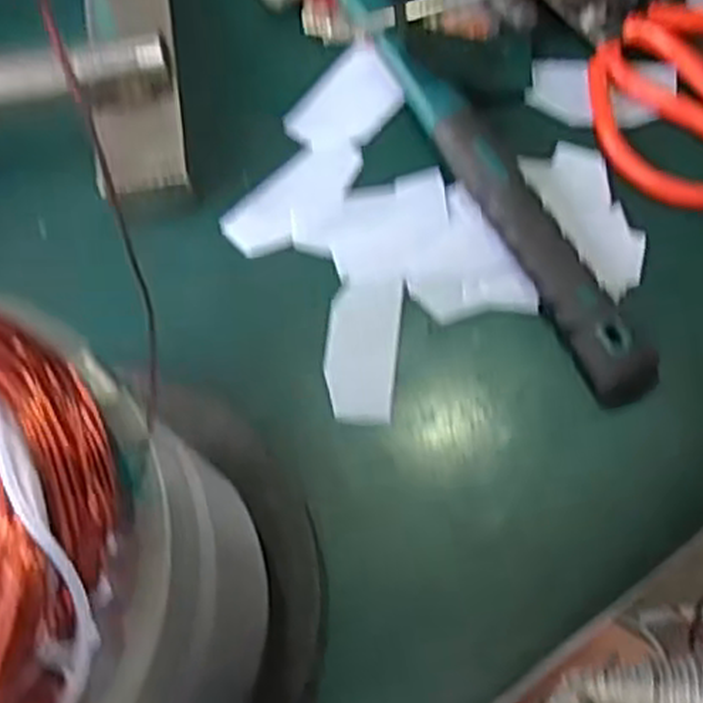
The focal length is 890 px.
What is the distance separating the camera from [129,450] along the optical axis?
0.768ft

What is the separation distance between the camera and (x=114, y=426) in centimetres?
23.5

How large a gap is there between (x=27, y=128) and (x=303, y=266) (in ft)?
0.477

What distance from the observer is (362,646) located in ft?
1.126

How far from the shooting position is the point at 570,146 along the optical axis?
0.401 metres

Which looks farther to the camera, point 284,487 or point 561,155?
point 561,155

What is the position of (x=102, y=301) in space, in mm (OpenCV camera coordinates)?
(-109, -21, 415)

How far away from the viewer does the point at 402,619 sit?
34.6 centimetres

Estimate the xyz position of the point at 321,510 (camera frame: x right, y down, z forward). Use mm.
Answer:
(-11, 65, 360)

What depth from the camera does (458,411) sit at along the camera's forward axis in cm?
37.3

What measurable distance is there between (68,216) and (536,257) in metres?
0.214

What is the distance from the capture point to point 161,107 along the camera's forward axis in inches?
16.37

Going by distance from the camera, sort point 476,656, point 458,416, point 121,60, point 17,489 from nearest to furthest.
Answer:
1. point 17,489
2. point 476,656
3. point 458,416
4. point 121,60

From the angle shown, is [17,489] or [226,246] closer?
[17,489]

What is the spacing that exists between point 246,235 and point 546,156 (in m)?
0.139

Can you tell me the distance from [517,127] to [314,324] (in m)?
0.130

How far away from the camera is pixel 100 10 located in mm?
439

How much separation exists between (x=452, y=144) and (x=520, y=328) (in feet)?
0.278

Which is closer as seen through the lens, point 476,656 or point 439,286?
point 476,656

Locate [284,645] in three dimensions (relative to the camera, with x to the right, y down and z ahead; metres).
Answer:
(-0.025, 0.111, 0.332)

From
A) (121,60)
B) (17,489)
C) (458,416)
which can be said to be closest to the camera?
(17,489)

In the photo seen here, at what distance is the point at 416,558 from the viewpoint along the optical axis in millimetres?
353

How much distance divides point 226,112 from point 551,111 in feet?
0.496
